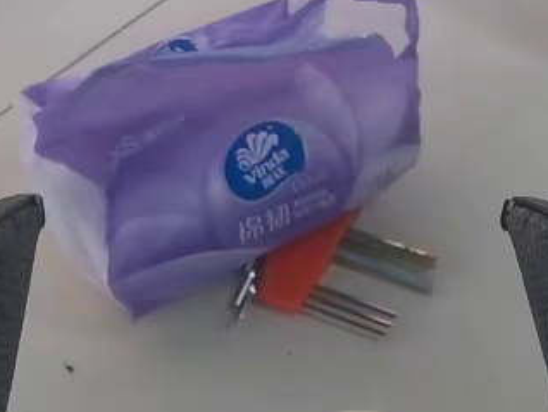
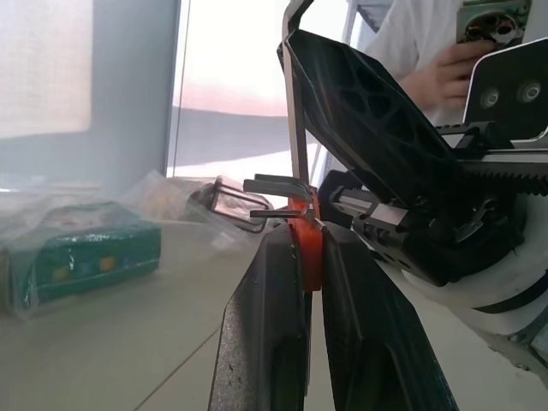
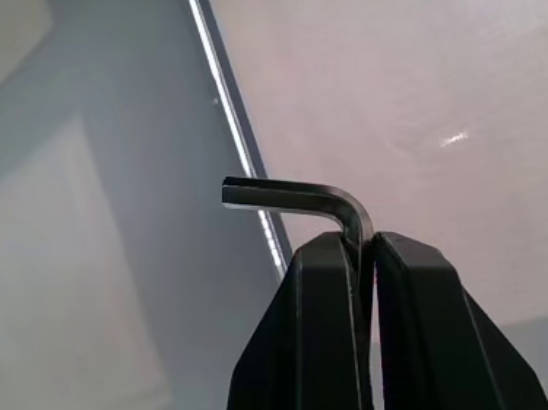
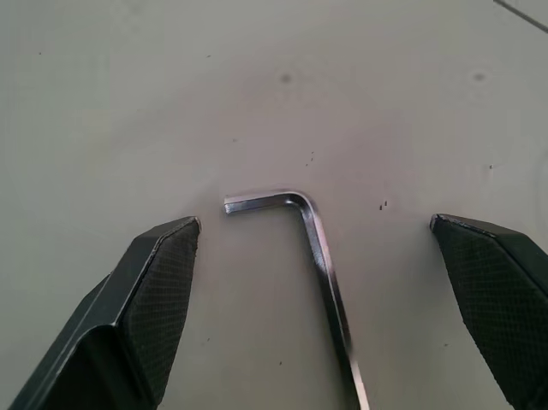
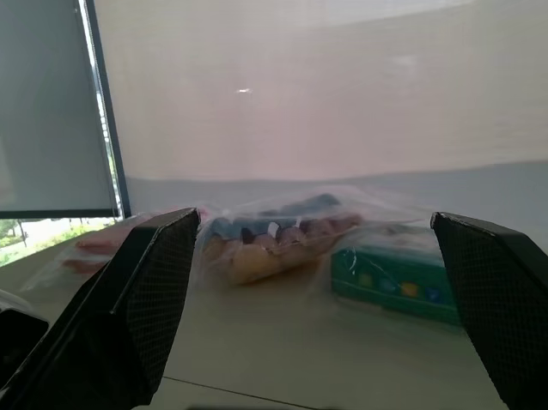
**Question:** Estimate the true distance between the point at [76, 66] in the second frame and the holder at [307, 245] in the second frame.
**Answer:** 86.1 cm

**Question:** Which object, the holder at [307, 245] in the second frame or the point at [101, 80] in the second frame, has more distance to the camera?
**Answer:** the point at [101, 80] in the second frame

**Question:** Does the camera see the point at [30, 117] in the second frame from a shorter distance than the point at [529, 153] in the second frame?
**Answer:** no

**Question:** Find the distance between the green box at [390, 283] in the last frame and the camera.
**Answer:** 39.2 cm

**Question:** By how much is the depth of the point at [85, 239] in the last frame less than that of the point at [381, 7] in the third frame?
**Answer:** 9.6 cm

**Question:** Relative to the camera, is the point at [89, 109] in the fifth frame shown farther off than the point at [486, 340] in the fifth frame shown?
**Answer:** yes

